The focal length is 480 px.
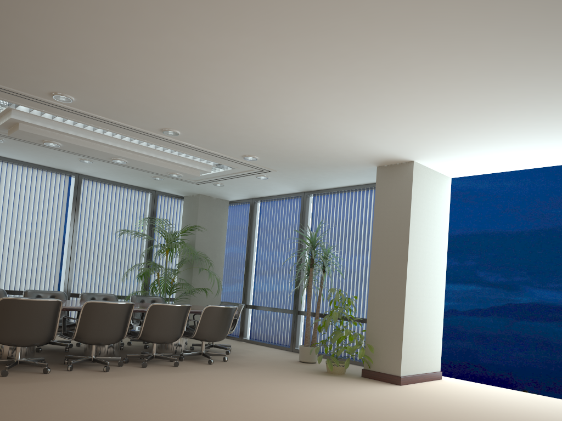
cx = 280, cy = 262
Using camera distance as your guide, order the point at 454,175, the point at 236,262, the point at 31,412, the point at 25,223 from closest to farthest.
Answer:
the point at 31,412, the point at 454,175, the point at 25,223, the point at 236,262

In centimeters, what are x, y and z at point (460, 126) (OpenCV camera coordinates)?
(193, -145, 520)

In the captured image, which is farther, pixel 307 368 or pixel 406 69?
pixel 307 368

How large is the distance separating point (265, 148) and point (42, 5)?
346cm

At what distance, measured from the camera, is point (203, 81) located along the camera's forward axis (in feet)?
14.9

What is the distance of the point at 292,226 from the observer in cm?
960

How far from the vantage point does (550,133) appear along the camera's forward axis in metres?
5.19

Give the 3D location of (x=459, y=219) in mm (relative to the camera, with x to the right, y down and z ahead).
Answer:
(11455, -2729, 31128)

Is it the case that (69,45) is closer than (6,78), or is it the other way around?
(69,45)

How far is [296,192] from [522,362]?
25544 millimetres

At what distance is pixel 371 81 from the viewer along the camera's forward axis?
14.0ft

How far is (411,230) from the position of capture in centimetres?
659

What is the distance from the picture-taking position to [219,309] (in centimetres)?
694

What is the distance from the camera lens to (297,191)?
920 cm

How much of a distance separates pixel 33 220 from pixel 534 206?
29086 millimetres

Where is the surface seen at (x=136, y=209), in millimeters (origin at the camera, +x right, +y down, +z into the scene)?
(-3020, -1096, 10144)

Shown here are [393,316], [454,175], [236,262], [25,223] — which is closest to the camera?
[393,316]

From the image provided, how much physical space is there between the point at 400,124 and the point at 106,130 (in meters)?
3.71

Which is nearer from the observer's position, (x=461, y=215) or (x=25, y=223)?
(x=25, y=223)

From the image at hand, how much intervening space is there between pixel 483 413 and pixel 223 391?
2.79 metres

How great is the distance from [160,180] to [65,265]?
2.38 m

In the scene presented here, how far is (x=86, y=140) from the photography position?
21.2ft

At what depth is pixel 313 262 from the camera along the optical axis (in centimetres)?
784
